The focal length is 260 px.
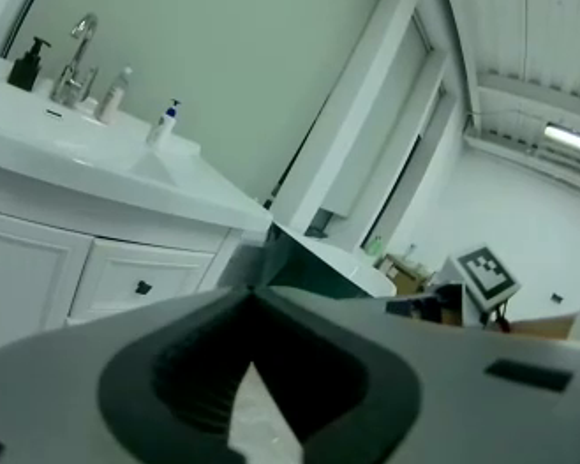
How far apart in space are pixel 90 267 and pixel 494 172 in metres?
4.53

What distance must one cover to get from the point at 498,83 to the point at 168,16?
330.9 centimetres

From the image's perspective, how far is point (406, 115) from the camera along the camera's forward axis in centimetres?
220.1

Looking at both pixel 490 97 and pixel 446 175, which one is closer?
pixel 490 97

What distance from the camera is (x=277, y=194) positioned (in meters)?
1.68

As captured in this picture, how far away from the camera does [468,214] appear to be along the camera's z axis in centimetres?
355.6

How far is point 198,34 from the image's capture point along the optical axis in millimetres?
820

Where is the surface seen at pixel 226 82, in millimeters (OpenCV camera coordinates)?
(-278, -662, 1031)

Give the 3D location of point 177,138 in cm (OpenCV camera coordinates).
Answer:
(-39.0, -31.1, 82.2)

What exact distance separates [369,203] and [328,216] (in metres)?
0.38

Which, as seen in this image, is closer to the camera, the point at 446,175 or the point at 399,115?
the point at 399,115

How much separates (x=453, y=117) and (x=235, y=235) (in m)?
3.28

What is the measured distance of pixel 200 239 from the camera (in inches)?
23.30

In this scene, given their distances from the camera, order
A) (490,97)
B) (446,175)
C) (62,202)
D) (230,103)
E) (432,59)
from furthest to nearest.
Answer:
(446,175), (490,97), (432,59), (230,103), (62,202)

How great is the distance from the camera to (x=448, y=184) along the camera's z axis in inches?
144.21

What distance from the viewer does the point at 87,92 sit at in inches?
20.09

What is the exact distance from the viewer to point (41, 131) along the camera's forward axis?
337 millimetres

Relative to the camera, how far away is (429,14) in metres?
1.66

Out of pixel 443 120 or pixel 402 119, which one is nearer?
pixel 402 119

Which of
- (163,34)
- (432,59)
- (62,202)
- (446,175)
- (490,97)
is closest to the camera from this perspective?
(62,202)

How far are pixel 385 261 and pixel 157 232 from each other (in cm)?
276.6

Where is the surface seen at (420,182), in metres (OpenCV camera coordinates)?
(1.467, -0.494, 2.848)

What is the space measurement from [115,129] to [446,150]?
11.747ft
